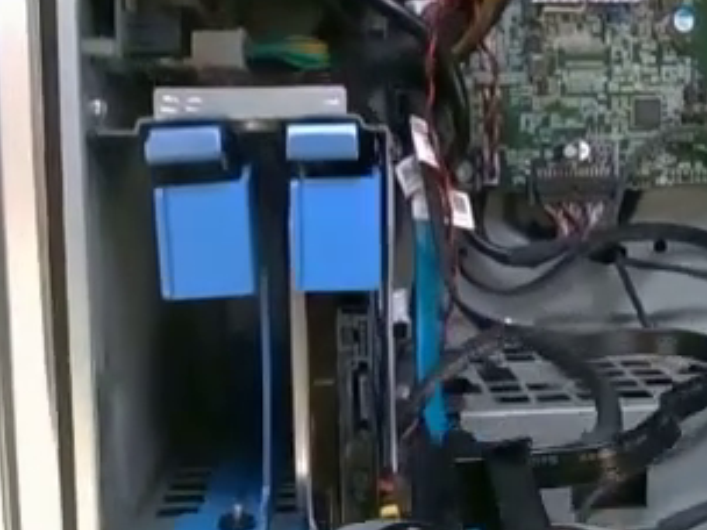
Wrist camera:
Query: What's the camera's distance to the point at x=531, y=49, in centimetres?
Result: 34.5 centimetres
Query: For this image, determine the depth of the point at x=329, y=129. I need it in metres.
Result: 0.210 metres
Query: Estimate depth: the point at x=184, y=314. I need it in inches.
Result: 12.8 inches
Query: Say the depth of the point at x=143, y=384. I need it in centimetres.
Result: 27.2 centimetres
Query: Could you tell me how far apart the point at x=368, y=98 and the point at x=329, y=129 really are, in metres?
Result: 0.086 metres
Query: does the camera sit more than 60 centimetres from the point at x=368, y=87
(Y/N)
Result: N
